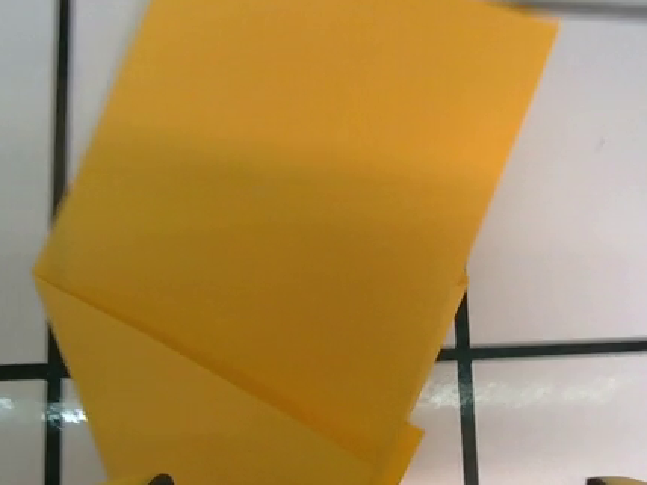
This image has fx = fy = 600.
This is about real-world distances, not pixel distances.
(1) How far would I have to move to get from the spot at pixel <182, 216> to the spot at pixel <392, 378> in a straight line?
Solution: roughly 65 millimeters
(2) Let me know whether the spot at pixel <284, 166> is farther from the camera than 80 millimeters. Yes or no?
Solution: Yes
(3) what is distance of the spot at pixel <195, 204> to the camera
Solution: 151 millimeters, roughly.
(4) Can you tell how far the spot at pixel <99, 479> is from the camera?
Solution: 139 millimeters from the camera.
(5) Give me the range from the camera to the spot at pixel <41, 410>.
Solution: Roughly 141 millimeters from the viewpoint.
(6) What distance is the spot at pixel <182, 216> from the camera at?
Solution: The spot at pixel <182, 216> sits about 151 millimeters away.
